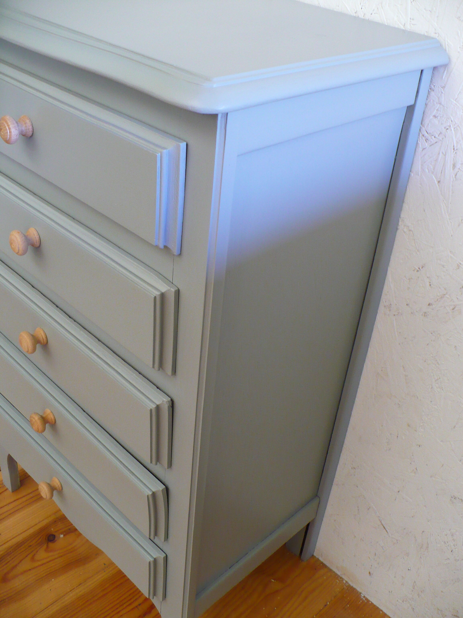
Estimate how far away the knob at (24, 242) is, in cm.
88.7
